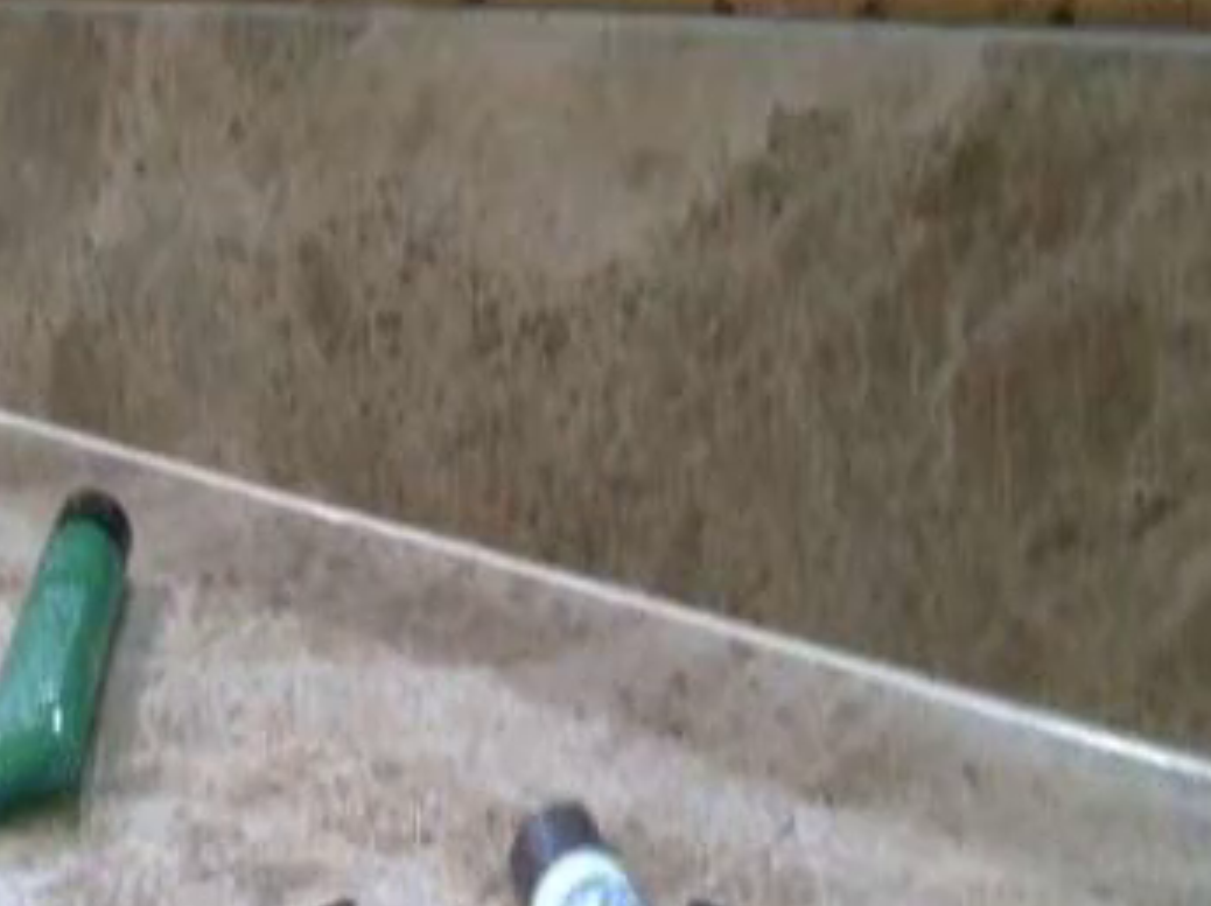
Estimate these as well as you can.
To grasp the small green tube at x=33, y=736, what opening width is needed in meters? 0.03 meters.
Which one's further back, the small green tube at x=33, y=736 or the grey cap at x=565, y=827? The small green tube.
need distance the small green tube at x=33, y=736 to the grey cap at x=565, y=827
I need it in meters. 0.13 meters.
